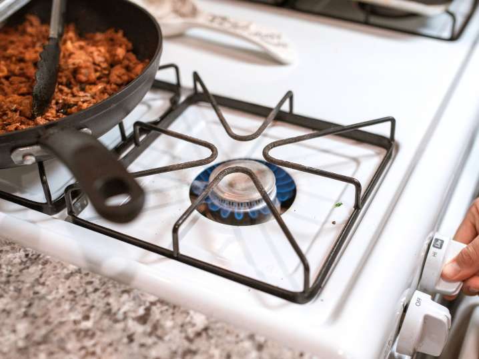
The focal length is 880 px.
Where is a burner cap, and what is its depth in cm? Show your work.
Pixel: (243, 186)
Edge pixels: (211, 192), (275, 180)
Span in pixels = sqrt((275 - 211)^2 + (192 - 180)^2) = 65 px
True span: about 5.5 cm
Depth = focal length * true span / span in pixels = 880 * 5.5 / 65 = 74.5 cm
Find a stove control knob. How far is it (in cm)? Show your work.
Pixel: (437, 264)
Edge pixels: (435, 292), (444, 236)
Span in pixels = sqrt((444 - 435)^2 + (292 - 236)^2) = 57 px
True span: about 4.8 cm
Depth = focal length * true span / span in pixels = 880 * 4.8 / 57 = 74.1 cm
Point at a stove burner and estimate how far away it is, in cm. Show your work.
Pixel: (244, 192)
Edge pixels: (191, 198), (295, 188)
Span in pixels = sqrt((295 - 191)^2 + (198 - 188)^2) = 104 px
True span: about 8.8 cm
Depth = focal length * true span / span in pixels = 880 * 8.8 / 104 = 74.5 cm
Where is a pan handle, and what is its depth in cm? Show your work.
Pixel: (96, 172)
Edge pixels: (52, 128), (137, 214)
Span in pixels = sqrt((137 - 52)^2 + (214 - 128)^2) = 121 px
True span: about 8.1 cm
Depth = focal length * true span / span in pixels = 880 * 8.1 / 121 = 58.9 cm
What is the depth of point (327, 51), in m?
0.95
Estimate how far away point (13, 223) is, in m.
0.71
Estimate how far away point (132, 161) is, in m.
0.80
